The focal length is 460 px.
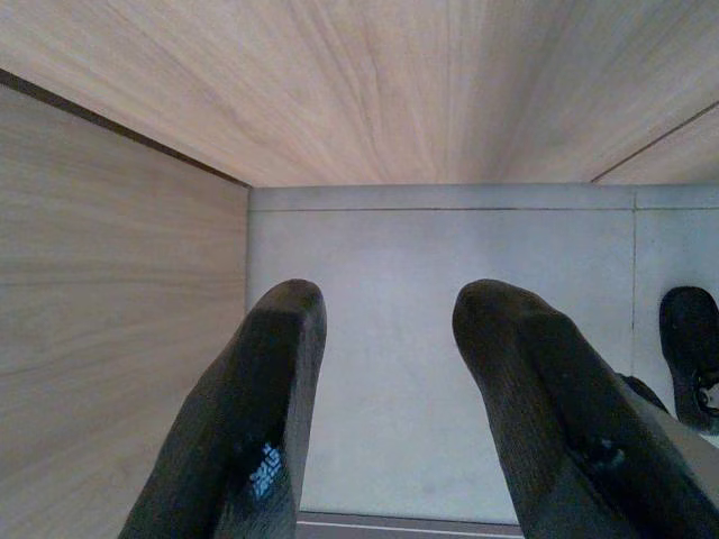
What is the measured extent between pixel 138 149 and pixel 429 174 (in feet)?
1.149

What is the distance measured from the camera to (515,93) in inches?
13.03

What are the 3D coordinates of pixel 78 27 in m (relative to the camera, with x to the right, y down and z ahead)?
(-0.155, -0.131, 0.246)

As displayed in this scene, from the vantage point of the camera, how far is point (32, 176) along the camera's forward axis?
336 mm

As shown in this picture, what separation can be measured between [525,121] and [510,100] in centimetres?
5.8

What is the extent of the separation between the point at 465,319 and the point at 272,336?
0.154 ft

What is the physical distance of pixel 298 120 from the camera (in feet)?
1.307

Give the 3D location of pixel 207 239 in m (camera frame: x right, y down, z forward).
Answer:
(-0.206, -0.036, 0.599)

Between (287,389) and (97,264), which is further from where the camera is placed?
(97,264)

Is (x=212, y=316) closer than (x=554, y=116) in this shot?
No

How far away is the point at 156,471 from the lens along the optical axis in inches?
2.37

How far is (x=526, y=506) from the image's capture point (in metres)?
0.070

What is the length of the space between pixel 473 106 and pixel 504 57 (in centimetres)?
8.3

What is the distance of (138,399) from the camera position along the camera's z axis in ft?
1.545

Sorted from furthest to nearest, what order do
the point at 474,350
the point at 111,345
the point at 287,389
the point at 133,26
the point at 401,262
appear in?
the point at 401,262, the point at 111,345, the point at 133,26, the point at 474,350, the point at 287,389

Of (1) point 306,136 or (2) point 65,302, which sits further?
(1) point 306,136

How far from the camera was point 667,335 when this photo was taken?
2.104 feet

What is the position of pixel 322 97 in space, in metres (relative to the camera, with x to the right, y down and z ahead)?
(-0.031, -0.129, 0.343)

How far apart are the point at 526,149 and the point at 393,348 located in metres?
0.365

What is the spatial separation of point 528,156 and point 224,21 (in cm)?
37.2

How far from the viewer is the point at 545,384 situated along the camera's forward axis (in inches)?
2.48

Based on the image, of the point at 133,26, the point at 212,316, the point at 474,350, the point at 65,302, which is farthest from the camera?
the point at 212,316

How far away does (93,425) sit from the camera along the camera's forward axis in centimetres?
40.9
